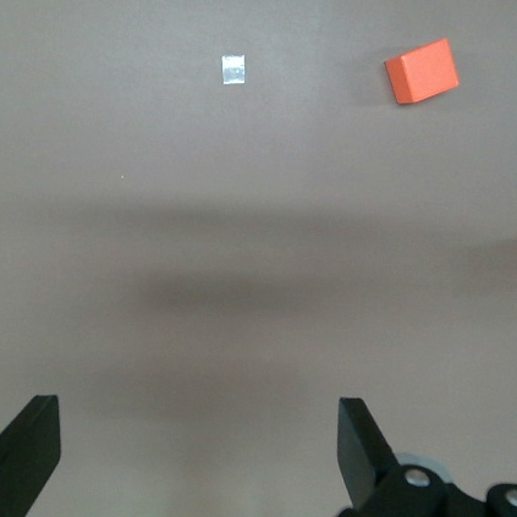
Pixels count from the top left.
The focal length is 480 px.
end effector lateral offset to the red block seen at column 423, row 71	20cm right.
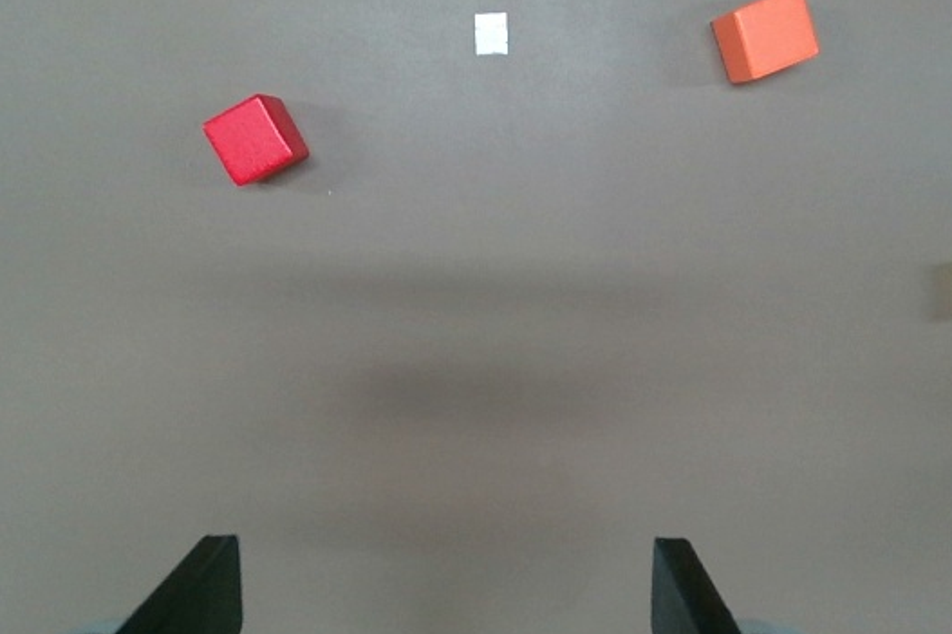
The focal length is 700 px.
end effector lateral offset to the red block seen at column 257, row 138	15cm left.
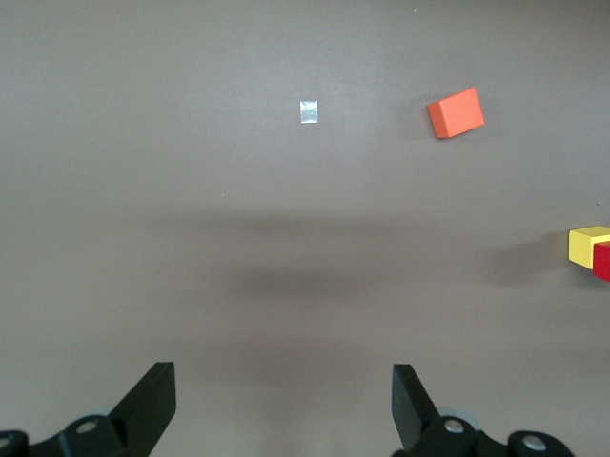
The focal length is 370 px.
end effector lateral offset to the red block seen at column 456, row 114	20cm right.
